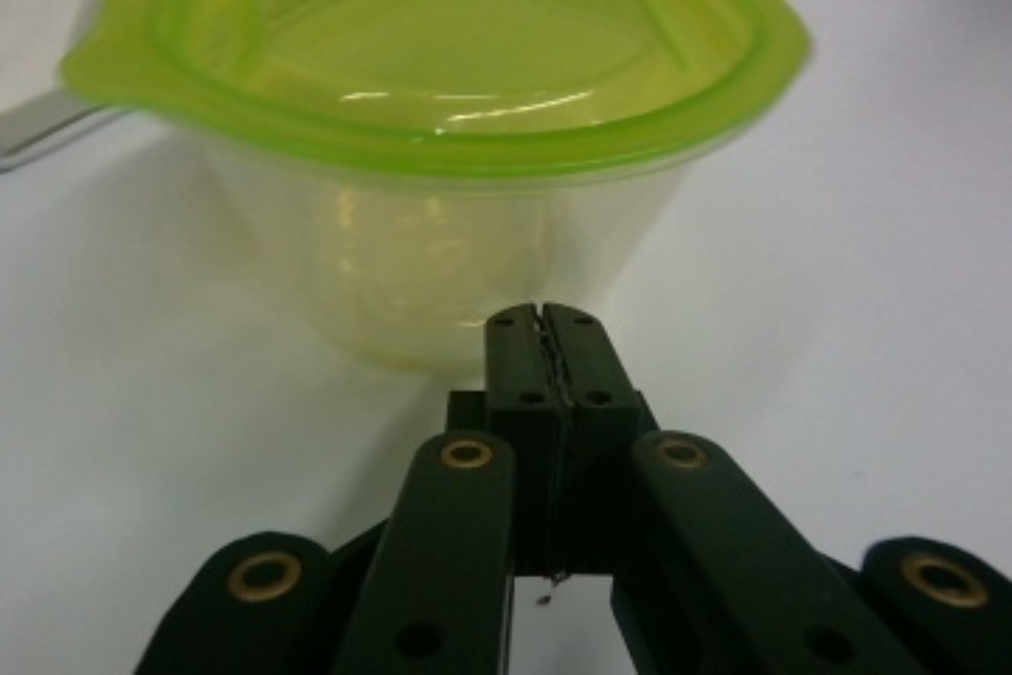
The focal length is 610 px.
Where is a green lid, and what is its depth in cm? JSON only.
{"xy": [442, 88], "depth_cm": 16.9}
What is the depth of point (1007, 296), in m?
0.156
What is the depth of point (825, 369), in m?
0.140
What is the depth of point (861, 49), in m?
0.210
